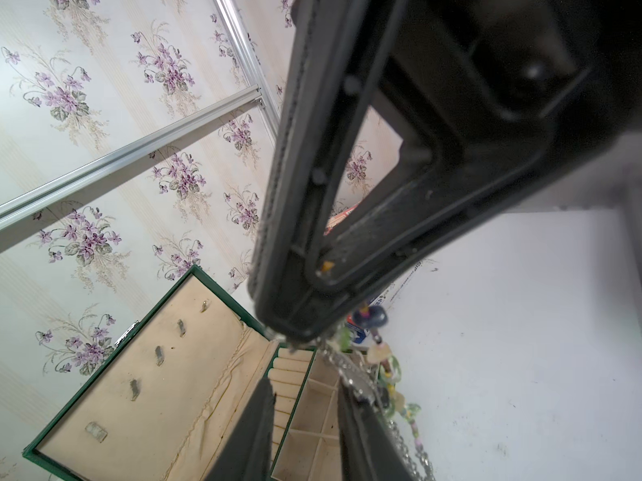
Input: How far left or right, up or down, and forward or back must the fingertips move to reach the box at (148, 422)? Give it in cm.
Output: 18.0 centimeters to the left / 23.0 centimeters down / 12.3 centimeters forward
